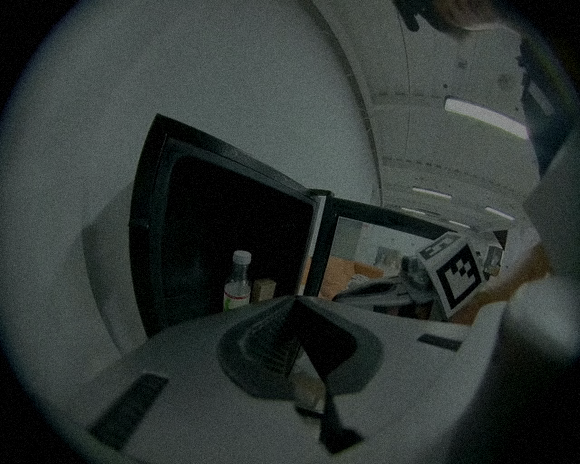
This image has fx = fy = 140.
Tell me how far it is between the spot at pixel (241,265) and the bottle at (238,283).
~4.4 centimetres
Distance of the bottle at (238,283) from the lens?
Looks like 28.9 centimetres.
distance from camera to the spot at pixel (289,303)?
I'd estimate 9.1 centimetres.
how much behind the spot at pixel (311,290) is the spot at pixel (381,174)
293.7 centimetres behind.
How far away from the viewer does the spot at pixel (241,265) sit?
28.9 centimetres or so.
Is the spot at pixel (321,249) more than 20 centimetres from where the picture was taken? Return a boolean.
true
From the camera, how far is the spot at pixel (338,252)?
The camera is 36.3 centimetres from the spot at pixel (338,252).
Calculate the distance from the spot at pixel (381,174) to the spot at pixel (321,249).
About 413.2 centimetres, straight-line.
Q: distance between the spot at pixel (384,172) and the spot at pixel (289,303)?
Roughly 445.6 centimetres.
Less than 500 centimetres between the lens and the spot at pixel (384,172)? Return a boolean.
true
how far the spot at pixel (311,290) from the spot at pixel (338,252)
About 13.0 centimetres apart.
